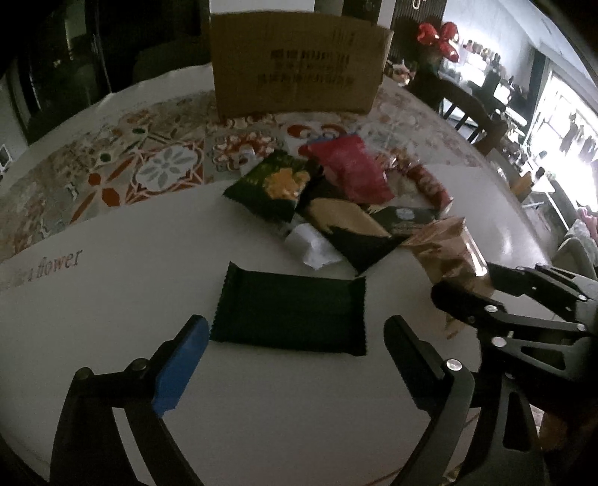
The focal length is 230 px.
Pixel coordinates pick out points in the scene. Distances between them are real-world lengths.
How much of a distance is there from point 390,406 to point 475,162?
39.2cm

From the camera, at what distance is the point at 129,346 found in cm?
11.7

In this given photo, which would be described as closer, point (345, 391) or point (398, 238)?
point (345, 391)

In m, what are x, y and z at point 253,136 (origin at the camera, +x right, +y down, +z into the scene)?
(-0.049, -0.136, 0.237)

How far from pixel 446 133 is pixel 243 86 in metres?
0.36

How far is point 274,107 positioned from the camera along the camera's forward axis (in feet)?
0.85

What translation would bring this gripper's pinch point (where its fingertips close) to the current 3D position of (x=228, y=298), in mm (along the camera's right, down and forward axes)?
(-41, -8, 5)

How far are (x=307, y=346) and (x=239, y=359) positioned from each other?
42mm

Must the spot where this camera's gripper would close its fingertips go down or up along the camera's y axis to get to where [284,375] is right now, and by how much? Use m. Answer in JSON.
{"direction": "down", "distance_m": 0.036}

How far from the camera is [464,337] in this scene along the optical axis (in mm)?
138

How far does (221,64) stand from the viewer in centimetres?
18.5

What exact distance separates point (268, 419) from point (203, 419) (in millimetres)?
39

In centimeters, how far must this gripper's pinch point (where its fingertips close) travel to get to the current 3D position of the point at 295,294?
1.5

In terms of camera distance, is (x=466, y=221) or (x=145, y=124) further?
(x=145, y=124)

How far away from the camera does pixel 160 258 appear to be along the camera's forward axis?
6.00 inches

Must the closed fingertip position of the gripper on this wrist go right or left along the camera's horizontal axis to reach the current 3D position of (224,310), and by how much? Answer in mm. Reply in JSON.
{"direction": "left", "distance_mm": 43}

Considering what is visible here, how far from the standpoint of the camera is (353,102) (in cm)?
27.7

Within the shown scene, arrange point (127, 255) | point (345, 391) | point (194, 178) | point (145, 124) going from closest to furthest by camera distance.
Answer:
point (345, 391) < point (127, 255) < point (194, 178) < point (145, 124)

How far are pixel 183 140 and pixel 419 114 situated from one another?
0.42 meters

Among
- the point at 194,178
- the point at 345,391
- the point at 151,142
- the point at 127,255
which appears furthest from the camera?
the point at 151,142

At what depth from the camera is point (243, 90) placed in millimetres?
226

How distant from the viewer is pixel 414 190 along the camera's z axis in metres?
0.20

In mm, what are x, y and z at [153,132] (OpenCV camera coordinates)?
(-203, -173, 245)

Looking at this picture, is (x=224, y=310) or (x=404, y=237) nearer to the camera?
(x=224, y=310)

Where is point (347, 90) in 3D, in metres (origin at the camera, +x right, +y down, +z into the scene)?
(0.072, -0.228, 0.255)

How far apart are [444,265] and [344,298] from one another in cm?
6.8

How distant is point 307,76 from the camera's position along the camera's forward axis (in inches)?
8.94
